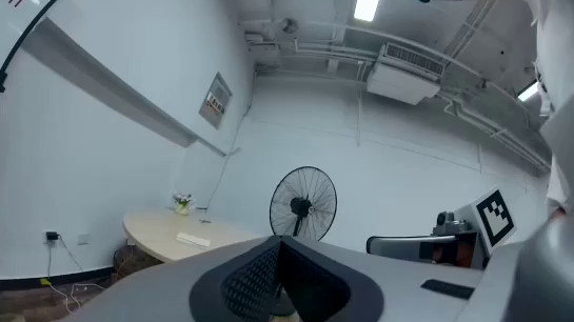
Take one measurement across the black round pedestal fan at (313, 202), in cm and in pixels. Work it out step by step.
True size ≈ 63.8 cm
Edges: (272, 198), (336, 205)
Apparent size = √((336 − 272)² + (205 − 198)²) = 64 px
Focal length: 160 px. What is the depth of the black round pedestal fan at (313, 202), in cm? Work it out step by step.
Distance = focal length × true size / apparent size = 160 × 63.8 / 64 = 159.5 cm
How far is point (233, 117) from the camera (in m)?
2.245
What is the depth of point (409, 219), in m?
1.759
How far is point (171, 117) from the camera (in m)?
1.209
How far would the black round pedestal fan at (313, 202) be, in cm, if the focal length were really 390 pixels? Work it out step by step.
Distance = focal length × true size / apparent size = 390 × 63.8 / 64 = 388.8 cm
